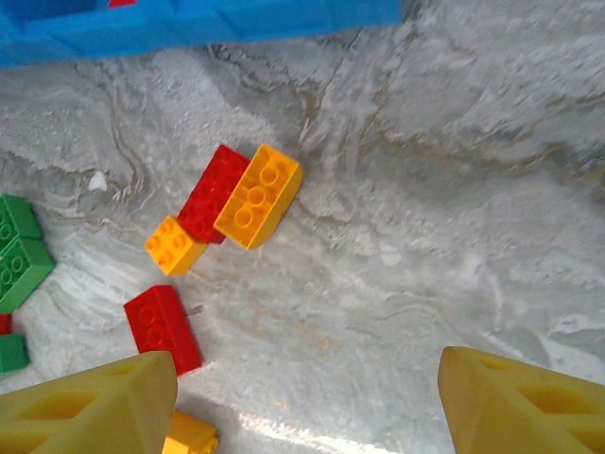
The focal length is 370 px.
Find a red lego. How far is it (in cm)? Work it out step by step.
Pixel: (158, 323)
Endpoints: (136, 342), (187, 322)
Size in the image = √((187 − 136)² + (342 − 322)²) = 55 px
True size ≈ 3.7 cm
Distance = focal length × true size ÷ size in the image = 370 × 3.7 ÷ 55 = 24.9 cm
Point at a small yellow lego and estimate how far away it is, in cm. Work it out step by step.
Pixel: (175, 251)
Endpoints: (154, 233), (192, 264)
Size in the image = √((192 − 154)² + (264 − 233)²) = 49 px
True size ≈ 3.5 cm
Distance = focal length × true size ÷ size in the image = 370 × 3.5 ÷ 49 = 26.4 cm
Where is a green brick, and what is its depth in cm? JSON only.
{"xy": [25, 260], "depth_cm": 31.0}
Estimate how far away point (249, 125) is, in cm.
27.4
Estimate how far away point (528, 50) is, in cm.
21.5
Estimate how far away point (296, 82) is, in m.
0.265
